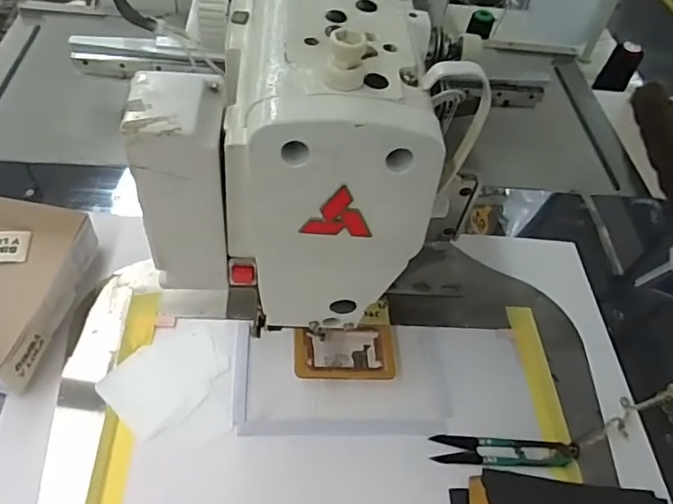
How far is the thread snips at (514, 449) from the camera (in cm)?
41.6
